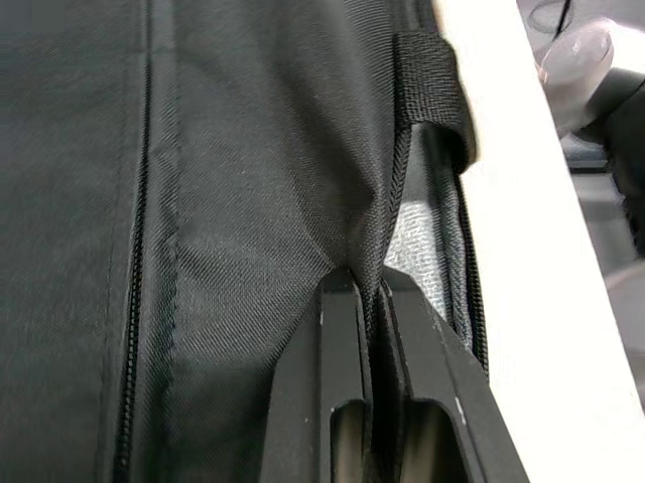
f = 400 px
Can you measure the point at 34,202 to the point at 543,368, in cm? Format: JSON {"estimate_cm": 14.6}
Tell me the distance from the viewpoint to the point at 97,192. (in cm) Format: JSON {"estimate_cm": 10.6}
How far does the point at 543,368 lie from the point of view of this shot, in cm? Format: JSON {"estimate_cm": 10.8}
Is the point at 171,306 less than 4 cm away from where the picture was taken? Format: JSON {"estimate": false}
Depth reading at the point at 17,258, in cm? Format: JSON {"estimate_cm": 10.0}
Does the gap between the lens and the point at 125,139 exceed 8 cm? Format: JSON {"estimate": true}
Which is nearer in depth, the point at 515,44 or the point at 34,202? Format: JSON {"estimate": "point at 34,202"}
